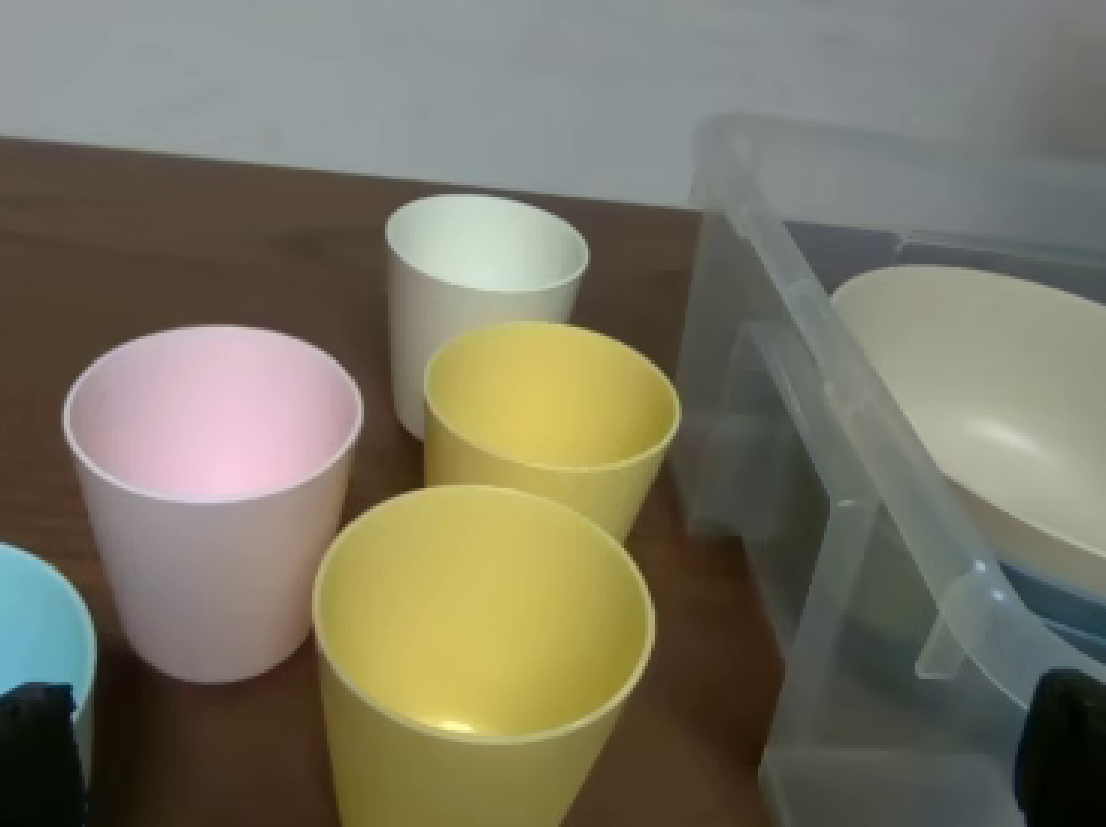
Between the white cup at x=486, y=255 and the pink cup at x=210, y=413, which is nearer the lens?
The pink cup

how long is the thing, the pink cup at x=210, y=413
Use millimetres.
99 mm

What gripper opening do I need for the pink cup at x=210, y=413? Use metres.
0.068 m

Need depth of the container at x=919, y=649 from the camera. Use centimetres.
19.7 cm

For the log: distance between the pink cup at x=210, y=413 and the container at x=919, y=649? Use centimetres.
20.4 cm

